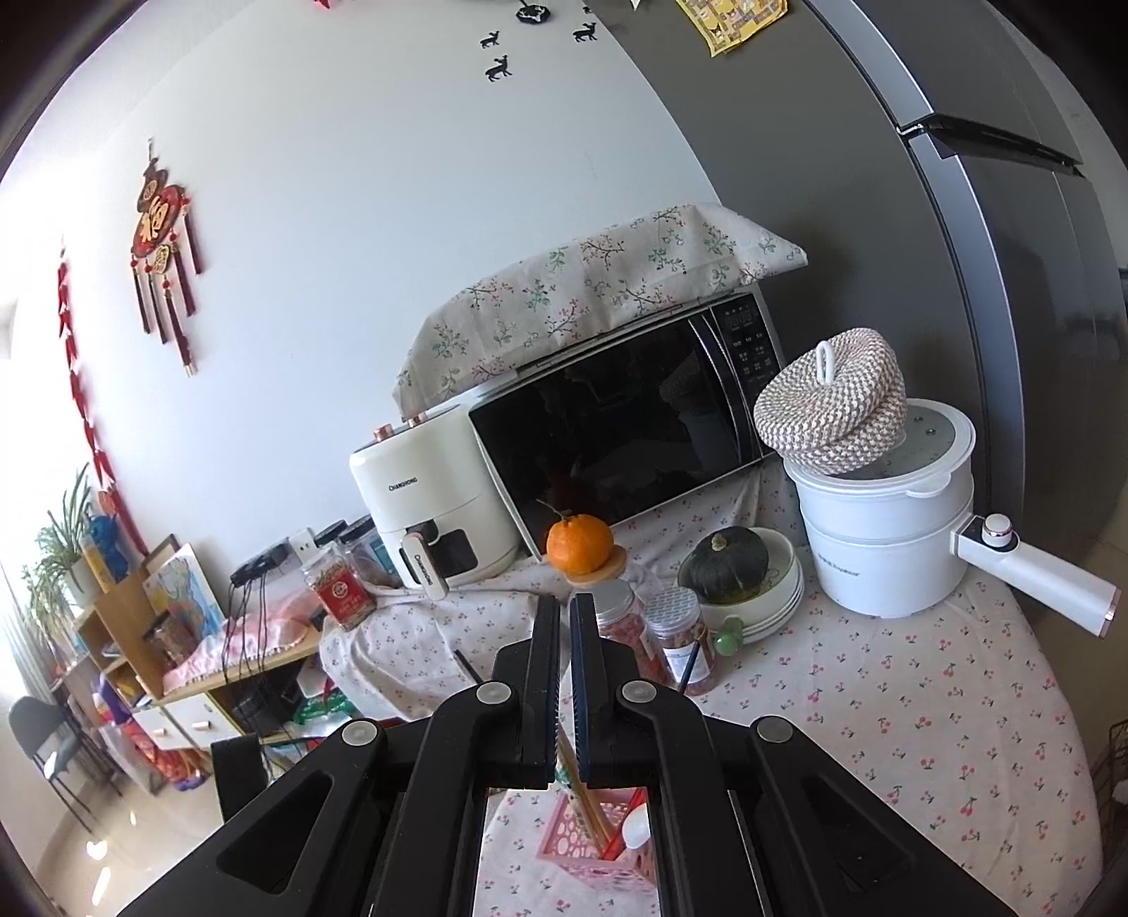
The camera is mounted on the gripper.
**Question:** Let me know whether the squash at (581, 542) exceeds 4 centimetres in width. (yes/no)
**Answer:** Yes

**Question:** Quick one: the squash at (581, 542) or the microwave, which is farther out from the camera?
**Answer:** The microwave

